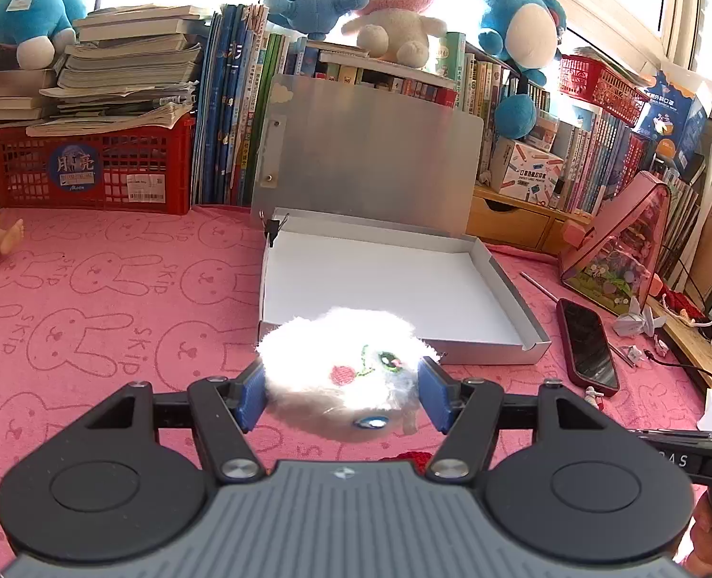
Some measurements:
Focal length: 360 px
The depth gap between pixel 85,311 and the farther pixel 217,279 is 91 millimetres.
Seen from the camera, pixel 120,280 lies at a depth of 314 millimetres.
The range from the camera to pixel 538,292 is 504 millimetres.
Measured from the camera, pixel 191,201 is 470 millimetres away.
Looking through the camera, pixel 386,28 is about 444 millimetres away.
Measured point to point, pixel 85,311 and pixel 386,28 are 556 millimetres apart.
